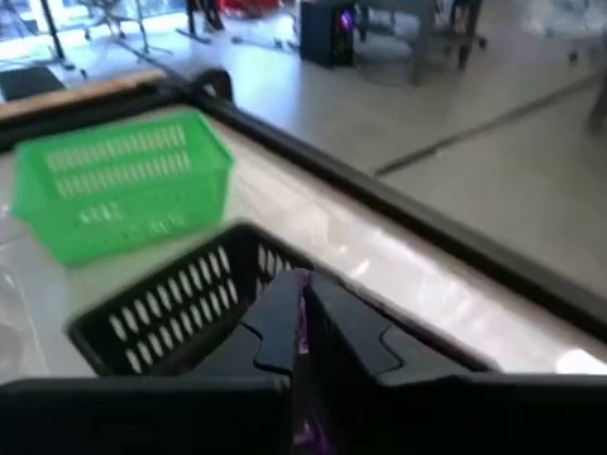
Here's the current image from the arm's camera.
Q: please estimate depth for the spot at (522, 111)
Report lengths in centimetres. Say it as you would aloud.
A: Two hundred sixty-eight centimetres.
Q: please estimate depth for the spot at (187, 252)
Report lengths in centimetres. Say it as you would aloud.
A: Twenty-two centimetres.
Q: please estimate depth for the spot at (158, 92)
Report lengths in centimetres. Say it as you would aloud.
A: Fifty-three centimetres.
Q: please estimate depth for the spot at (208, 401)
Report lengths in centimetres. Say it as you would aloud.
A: Three centimetres.
